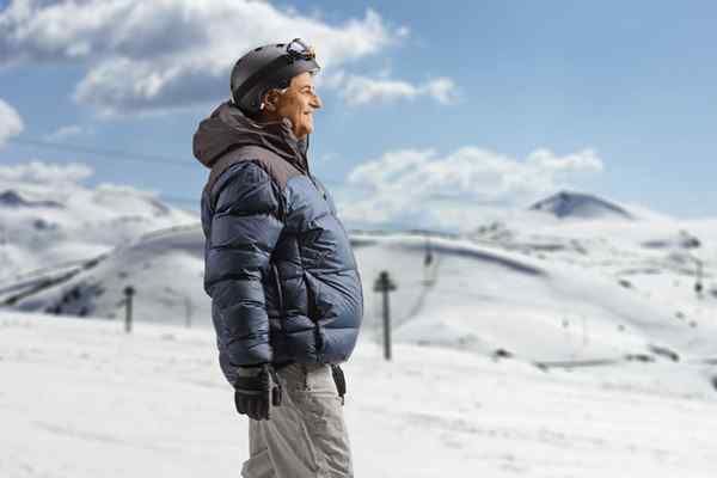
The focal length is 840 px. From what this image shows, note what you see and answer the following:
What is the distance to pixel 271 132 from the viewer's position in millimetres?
4172

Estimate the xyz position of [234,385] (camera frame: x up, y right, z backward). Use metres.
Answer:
(-0.67, -0.56, -3.84)

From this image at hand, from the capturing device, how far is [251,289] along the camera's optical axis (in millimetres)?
3754

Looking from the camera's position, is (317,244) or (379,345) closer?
(317,244)

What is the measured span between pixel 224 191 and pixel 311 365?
91 cm

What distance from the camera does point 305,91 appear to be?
14.0 ft

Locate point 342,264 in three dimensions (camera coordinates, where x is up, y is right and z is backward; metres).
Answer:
(-0.12, -0.08, -4.05)

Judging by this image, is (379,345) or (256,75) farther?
(379,345)

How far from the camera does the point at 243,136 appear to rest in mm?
4113

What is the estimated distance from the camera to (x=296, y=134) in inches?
168

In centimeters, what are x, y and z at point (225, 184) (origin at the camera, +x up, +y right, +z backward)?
(26, -63, -396)

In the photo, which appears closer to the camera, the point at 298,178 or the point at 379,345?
the point at 298,178

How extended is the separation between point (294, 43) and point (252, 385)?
1.74 metres

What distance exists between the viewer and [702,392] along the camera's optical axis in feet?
242

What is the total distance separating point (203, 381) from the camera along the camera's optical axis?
50.1ft

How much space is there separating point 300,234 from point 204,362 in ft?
55.1

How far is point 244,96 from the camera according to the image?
4.25 metres

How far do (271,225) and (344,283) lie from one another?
0.48 m

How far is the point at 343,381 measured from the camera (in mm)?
4227

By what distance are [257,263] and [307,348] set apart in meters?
0.46

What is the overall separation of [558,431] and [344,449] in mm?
9855
